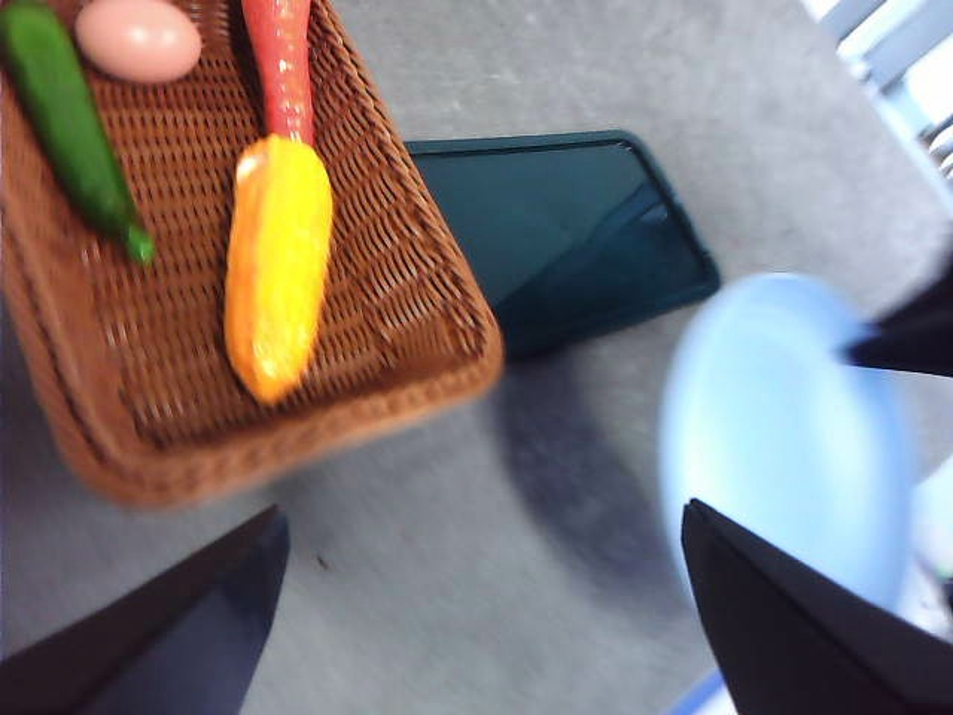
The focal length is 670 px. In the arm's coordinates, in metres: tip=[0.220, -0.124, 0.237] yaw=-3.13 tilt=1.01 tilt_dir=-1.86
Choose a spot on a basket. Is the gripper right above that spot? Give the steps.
Basket: at (104, 401)
Where the gripper would land: (274, 686)
Offset right in the picture ~ -0.091 m
Offset up in the picture ~ 0.091 m
Picture right, in the arm's axes = (cos(yaw), sin(yaw)) = (cos(-3.13), sin(-3.13)) = (-1.000, -0.012)
Picture up, in the arm's axes = (-sin(yaw), cos(yaw)) = (0.012, -1.000)
Move = offset right * picture right + offset up * picture up = -0.091 * (-1.000, -0.012) + 0.091 * (0.012, -1.000) = (0.092, -0.090) m
Target = tip + move = (0.220, -0.124) + (0.092, -0.090) = (0.312, -0.214) m
Distance to move = sqrt(0.092**2 + (-0.090)**2) = 0.129 m
Lined up (within 0.02 m)? 0.129 >= 0.02, so no
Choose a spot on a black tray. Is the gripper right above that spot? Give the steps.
Black tray: at (575, 224)
Where the gripper would land: (274, 686)
Offset right in the picture ~ 0.163 m
Offset up in the picture ~ 0.318 m
Picture right, in the arm's axes = (cos(yaw), sin(yaw)) = (cos(-3.13), sin(-3.13)) = (-1.000, -0.012)
Picture up, in the arm's axes = (-sin(yaw), cos(yaw)) = (0.012, -1.000)
Move = offset right * picture right + offset up * picture up = 0.163 * (-1.000, -0.012) + 0.318 * (0.012, -1.000) = (-0.159, -0.320) m
Target = tip + move = (0.220, -0.124) + (-0.159, -0.320) = (0.061, -0.444) m
Distance to move = sqrt((-0.159)**2 + (-0.320)**2) = 0.357 m
Lined up (within 0.02 m)? 0.357 >= 0.02, so no
